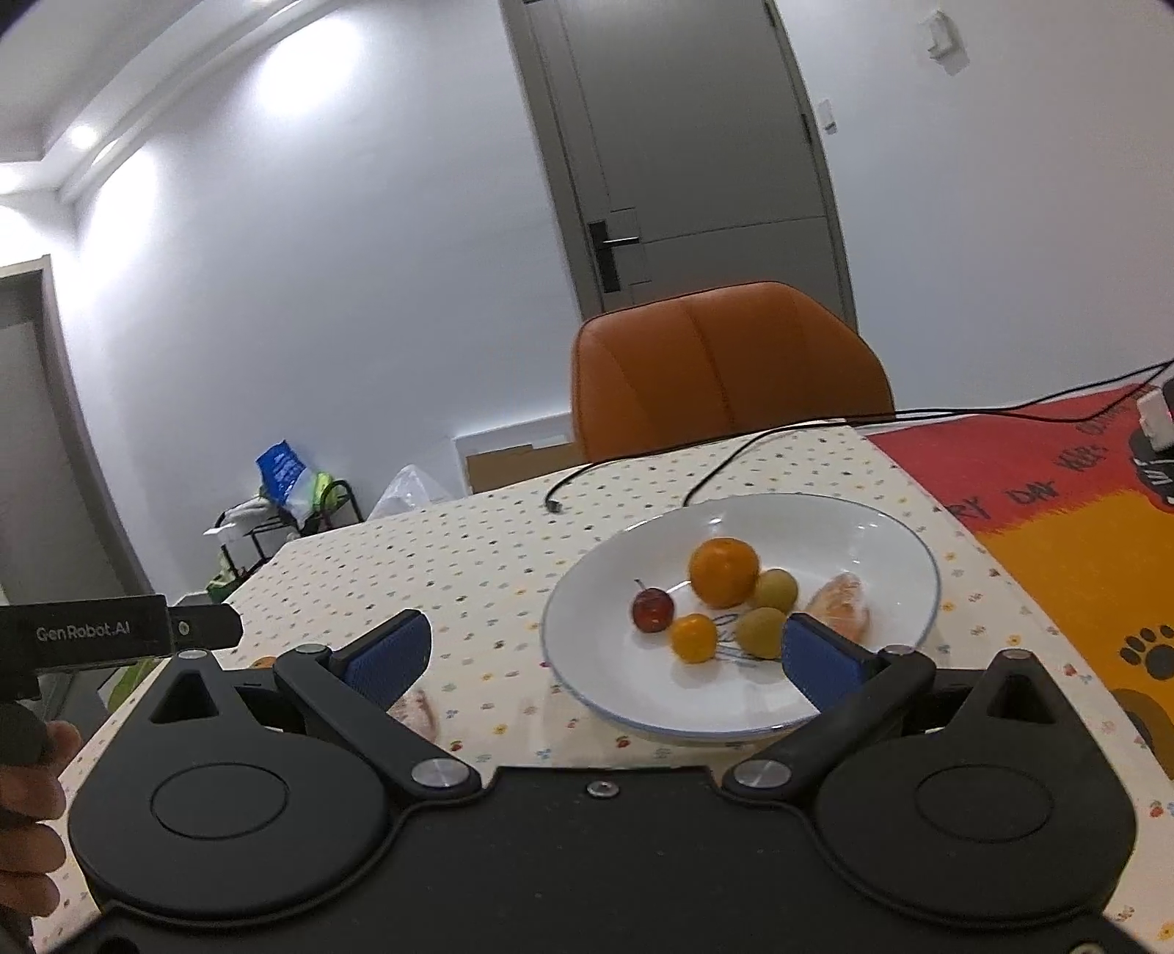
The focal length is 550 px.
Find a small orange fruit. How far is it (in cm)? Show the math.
Pixel: (723, 568)
Edge pixels: (688, 573), (759, 573)
Span in the image = 759 - 688 = 71 px
Physical span ≈ 4.0 cm
Depth = focal length * physical span / span in the image = 550 * 4.0 / 71 = 31.0 cm
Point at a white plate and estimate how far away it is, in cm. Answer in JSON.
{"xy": [617, 671], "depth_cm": 27.5}
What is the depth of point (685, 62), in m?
1.362
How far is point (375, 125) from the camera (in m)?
1.462
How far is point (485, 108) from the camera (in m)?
1.447
